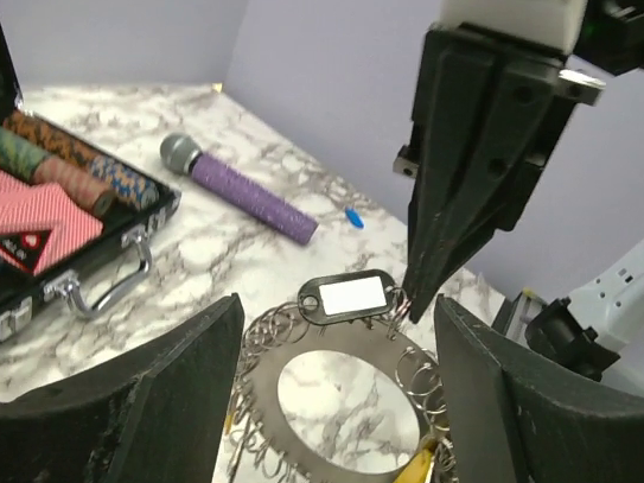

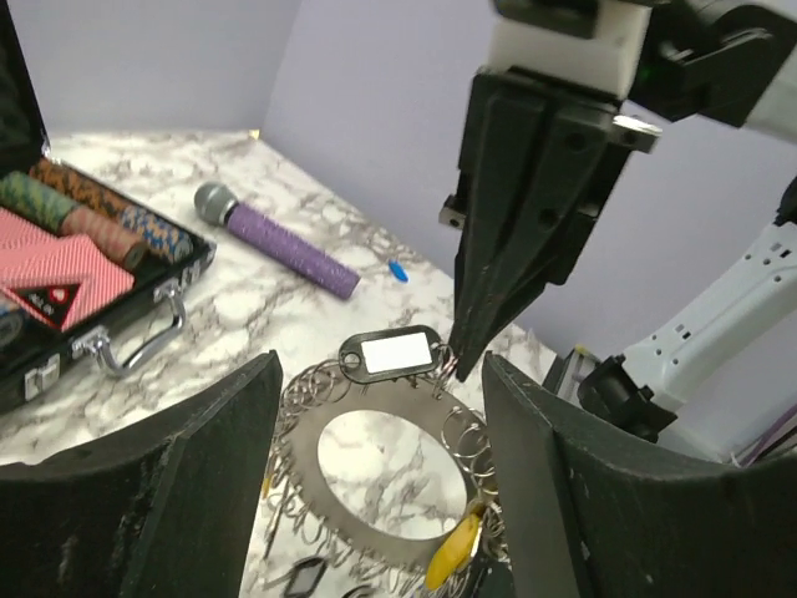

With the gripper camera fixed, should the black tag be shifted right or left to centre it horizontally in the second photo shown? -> right
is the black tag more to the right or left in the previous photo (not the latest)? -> left
